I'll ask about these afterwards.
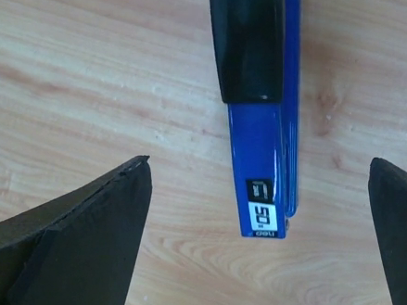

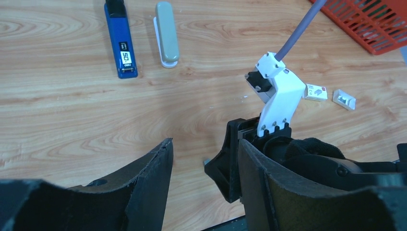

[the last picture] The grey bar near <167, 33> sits 0.265 m from the gripper's fingertips.
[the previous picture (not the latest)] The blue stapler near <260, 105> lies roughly 0.030 m from the fingertips.
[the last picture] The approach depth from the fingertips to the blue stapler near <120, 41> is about 0.216 m.
